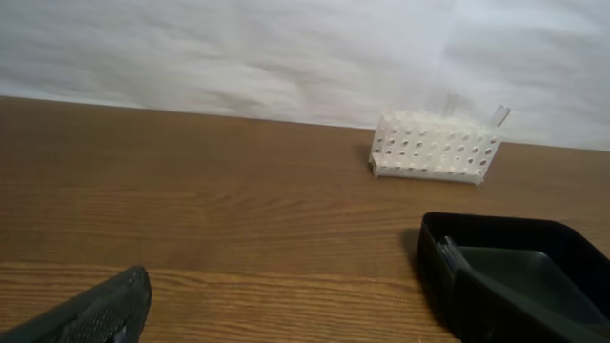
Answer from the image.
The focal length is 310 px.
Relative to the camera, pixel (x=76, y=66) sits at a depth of 0.57 meters.
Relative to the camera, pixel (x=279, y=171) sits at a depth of 0.47 meters.
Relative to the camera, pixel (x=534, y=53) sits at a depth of 0.57 meters.
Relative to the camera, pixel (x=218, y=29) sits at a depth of 0.54 meters.
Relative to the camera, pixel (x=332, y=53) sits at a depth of 0.57 meters.
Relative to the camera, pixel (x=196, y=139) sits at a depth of 0.52 meters.
